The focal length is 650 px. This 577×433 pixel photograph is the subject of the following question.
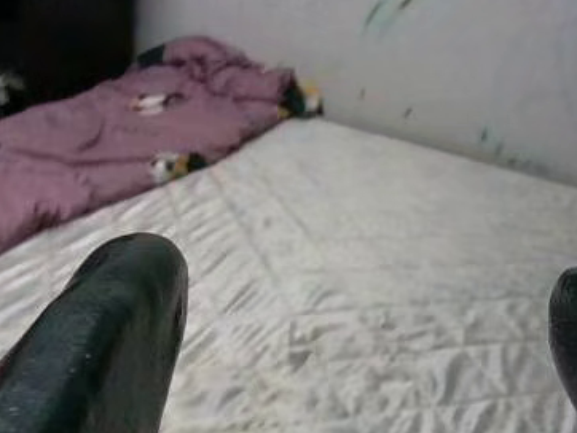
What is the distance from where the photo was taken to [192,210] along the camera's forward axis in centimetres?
103.1

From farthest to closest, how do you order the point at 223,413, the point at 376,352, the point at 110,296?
the point at 376,352 → the point at 223,413 → the point at 110,296

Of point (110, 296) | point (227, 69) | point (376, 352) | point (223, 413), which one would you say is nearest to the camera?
point (110, 296)

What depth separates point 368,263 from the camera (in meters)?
0.926

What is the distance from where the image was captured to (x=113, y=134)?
123.5cm

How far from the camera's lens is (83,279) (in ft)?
0.281

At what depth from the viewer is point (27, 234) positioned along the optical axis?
2.980 feet

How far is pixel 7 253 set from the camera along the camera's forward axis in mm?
868

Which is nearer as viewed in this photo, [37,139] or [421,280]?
[421,280]

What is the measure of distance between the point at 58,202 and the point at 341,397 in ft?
1.749

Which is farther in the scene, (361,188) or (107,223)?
(361,188)

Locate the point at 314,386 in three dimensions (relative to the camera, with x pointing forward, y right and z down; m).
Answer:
(0.675, 0.028, 0.178)

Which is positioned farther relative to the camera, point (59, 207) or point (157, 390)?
point (59, 207)

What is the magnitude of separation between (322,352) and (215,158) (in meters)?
0.593

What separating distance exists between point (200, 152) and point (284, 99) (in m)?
0.352

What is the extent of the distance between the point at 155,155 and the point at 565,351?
1.098 meters

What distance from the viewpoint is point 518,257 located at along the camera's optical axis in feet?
3.262

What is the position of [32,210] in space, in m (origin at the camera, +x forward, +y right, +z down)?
(0.927, -0.354, -0.007)

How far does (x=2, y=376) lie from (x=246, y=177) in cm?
111.5

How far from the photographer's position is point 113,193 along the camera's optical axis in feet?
3.392

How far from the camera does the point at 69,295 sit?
0.080 m

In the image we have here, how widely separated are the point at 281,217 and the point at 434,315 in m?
0.321

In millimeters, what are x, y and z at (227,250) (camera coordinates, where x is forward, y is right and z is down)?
(922, -85, 49)
